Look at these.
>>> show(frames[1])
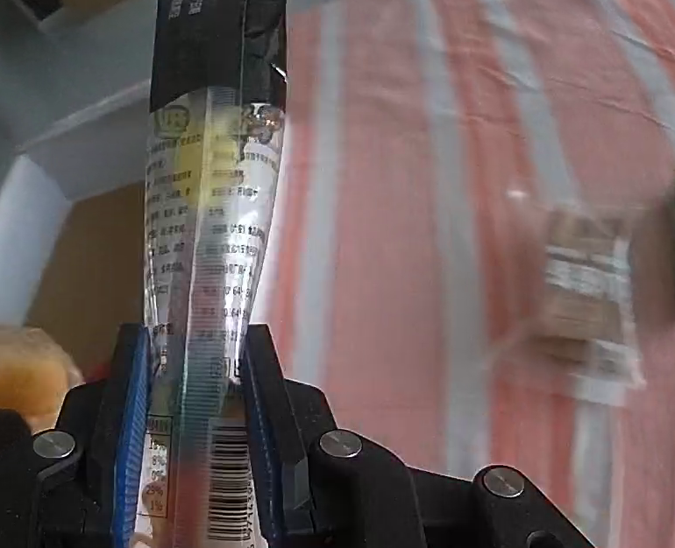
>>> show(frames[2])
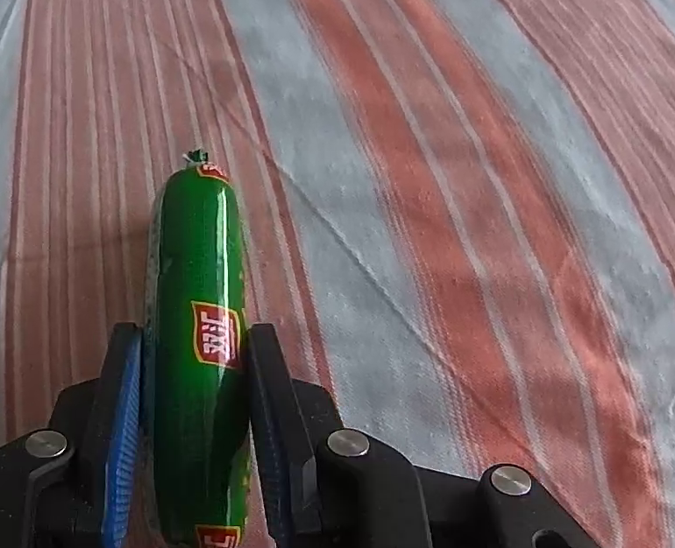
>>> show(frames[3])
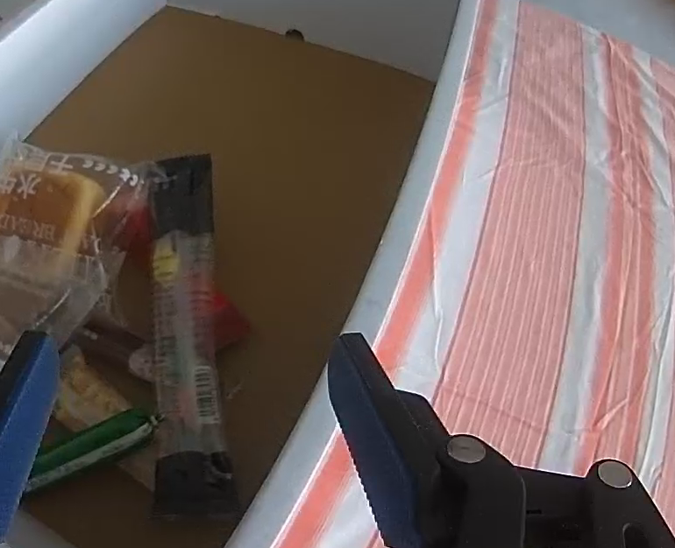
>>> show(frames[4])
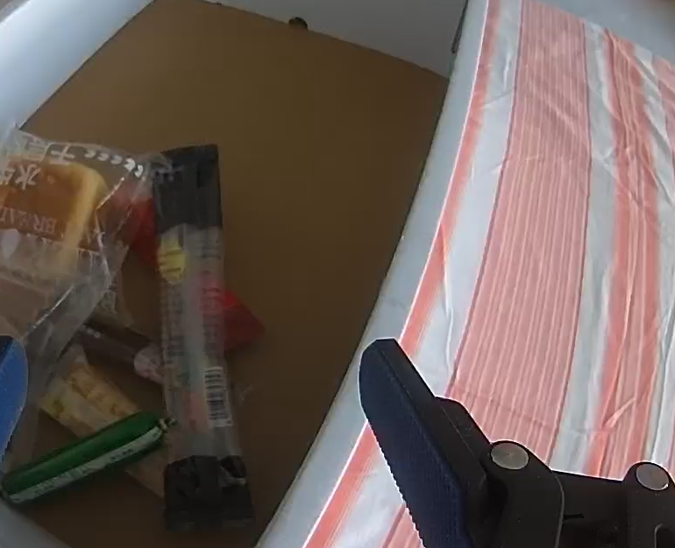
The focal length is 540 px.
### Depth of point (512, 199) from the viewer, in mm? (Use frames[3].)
Roughly 410 millimeters from the viewpoint.

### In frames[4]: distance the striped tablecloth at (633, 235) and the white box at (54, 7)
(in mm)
~499 millimeters

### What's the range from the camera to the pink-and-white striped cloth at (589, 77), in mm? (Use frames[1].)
Approximately 393 millimeters.

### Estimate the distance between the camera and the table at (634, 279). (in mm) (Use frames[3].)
Looks like 389 millimeters.

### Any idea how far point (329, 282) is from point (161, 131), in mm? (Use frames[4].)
The distance is about 171 millimeters.

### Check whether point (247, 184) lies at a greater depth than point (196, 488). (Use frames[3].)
yes

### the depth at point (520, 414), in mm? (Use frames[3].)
About 324 millimeters from the camera.

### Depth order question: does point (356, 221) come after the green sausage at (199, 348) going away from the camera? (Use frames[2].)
yes

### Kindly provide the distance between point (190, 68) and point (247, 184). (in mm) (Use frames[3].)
approx 143 millimeters

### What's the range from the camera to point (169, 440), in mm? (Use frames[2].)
Looks like 95 millimeters.

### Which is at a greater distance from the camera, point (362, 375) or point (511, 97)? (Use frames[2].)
Looks like point (511, 97).

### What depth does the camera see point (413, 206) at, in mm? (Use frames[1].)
That's 407 millimeters.

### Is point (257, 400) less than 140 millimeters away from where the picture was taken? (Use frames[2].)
yes

